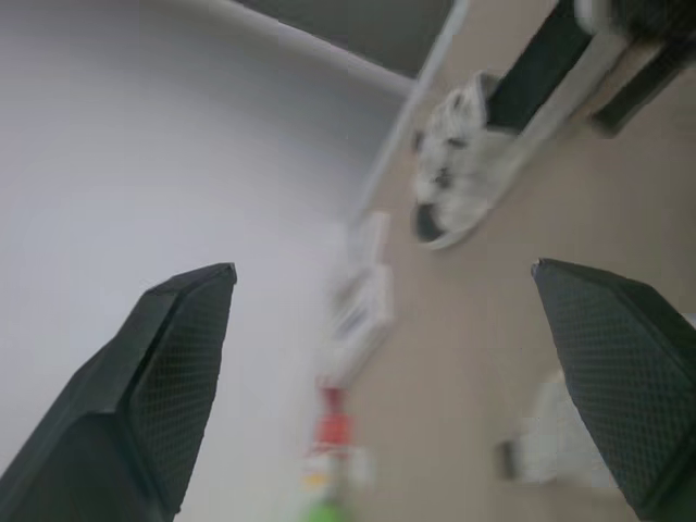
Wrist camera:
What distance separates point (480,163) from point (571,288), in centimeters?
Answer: 33.2cm.
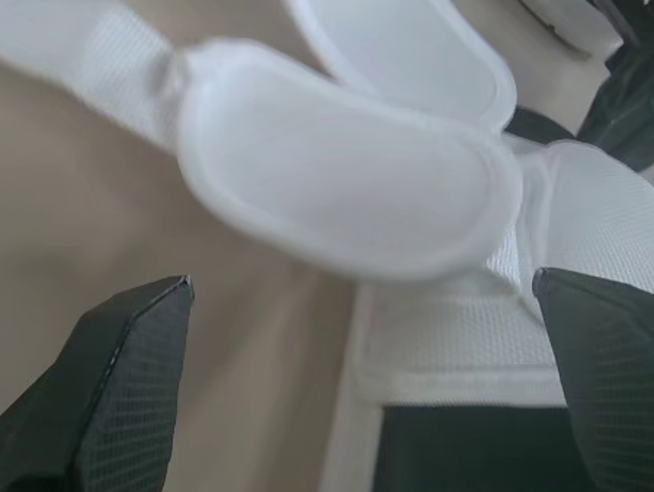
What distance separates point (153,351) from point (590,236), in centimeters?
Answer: 10.5cm.
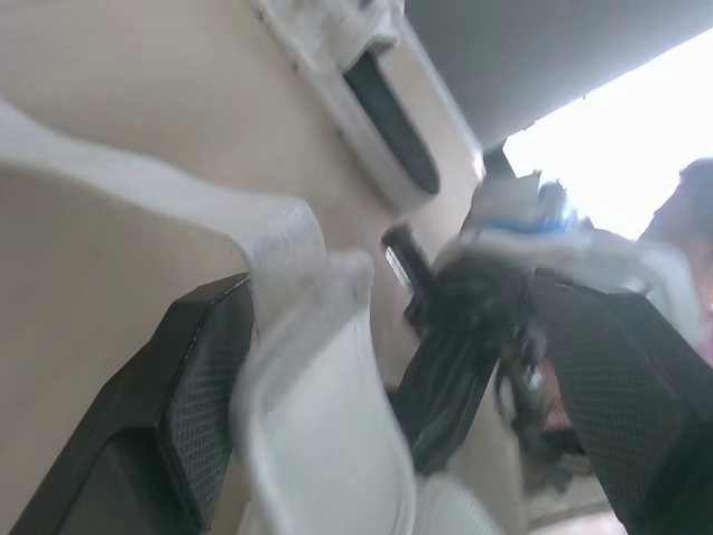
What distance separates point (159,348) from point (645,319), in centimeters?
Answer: 7.6cm.
